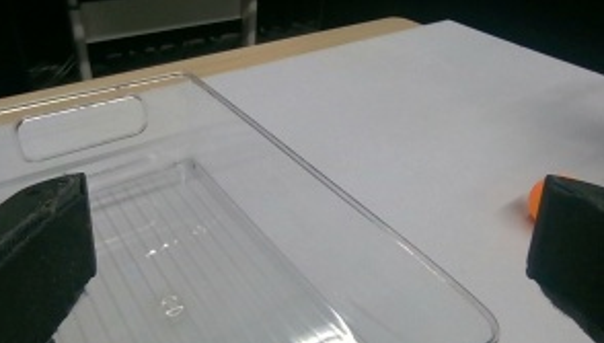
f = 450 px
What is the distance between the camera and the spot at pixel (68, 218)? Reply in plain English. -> The spot at pixel (68, 218) is at a depth of 7.4 centimetres.
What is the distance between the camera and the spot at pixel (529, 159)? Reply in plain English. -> The spot at pixel (529, 159) is at a depth of 42.4 centimetres.
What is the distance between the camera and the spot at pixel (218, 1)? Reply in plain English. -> The spot at pixel (218, 1) is at a depth of 194.2 centimetres.
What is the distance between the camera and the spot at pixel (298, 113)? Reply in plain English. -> The spot at pixel (298, 113) is at a depth of 44.9 centimetres.
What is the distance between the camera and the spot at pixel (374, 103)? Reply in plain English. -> The spot at pixel (374, 103) is at a depth of 48.5 centimetres.
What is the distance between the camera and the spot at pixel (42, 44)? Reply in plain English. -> The spot at pixel (42, 44) is at a depth of 161.2 centimetres.
